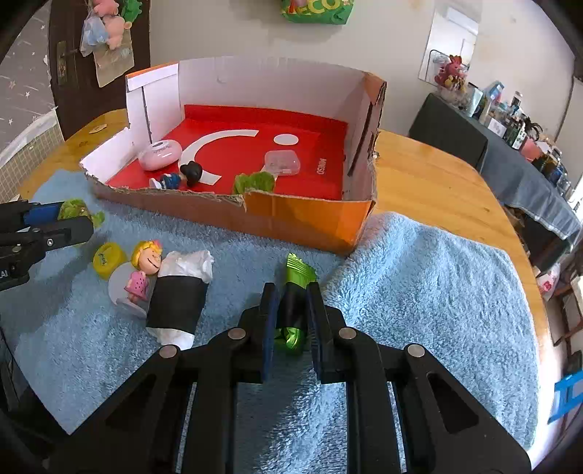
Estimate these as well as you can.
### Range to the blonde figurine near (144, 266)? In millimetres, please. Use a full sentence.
The z-distance from the camera to the blonde figurine near (144, 266) is 114mm.

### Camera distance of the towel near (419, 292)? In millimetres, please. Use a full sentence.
Seen from the camera, the towel near (419, 292) lies at a depth of 138mm.

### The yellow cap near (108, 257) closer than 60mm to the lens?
No.

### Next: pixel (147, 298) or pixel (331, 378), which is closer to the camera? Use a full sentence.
Between pixel (331, 378) and pixel (147, 298), the nearer to the camera turns out to be pixel (331, 378).

